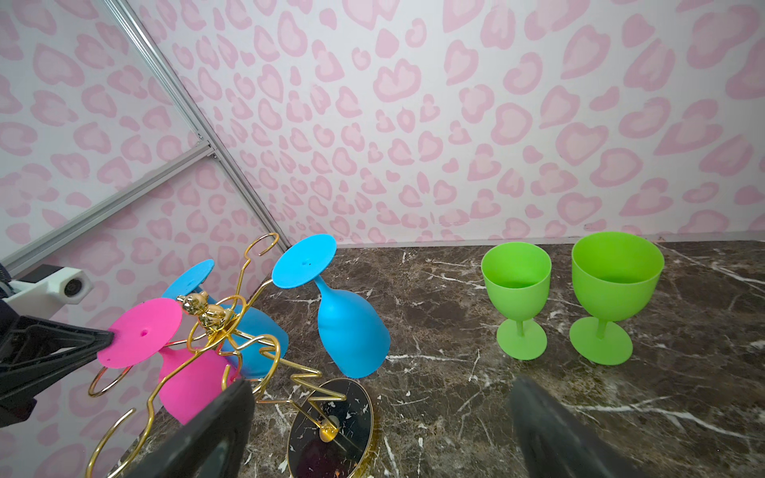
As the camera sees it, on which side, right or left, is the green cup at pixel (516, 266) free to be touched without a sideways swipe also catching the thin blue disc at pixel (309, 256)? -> right
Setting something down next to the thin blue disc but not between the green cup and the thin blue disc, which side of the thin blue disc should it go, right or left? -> left
